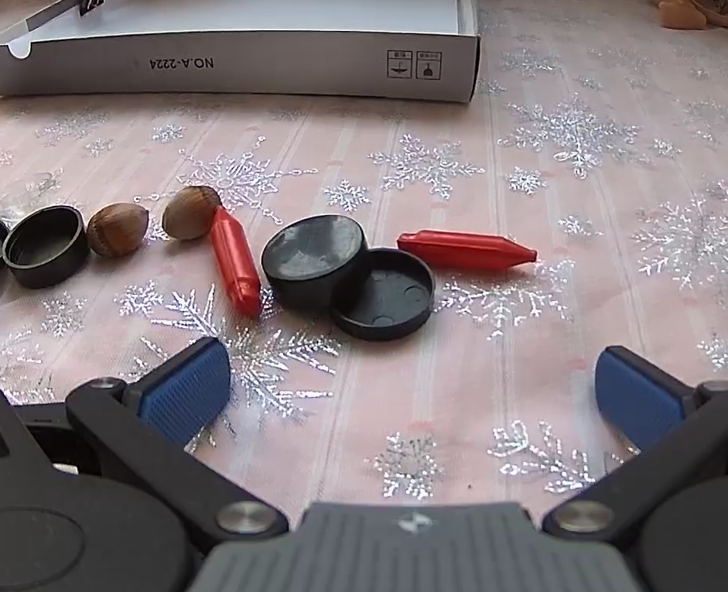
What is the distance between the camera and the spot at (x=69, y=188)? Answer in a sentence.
The distance between the camera and the spot at (x=69, y=188) comes out to 0.224 meters.
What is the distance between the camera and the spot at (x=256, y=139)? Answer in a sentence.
The distance between the camera and the spot at (x=256, y=139) comes out to 0.248 meters.
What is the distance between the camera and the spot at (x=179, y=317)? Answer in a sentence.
The distance between the camera and the spot at (x=179, y=317) comes out to 0.172 meters.
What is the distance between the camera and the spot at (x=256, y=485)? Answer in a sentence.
The distance between the camera and the spot at (x=256, y=485) comes out to 0.133 meters.
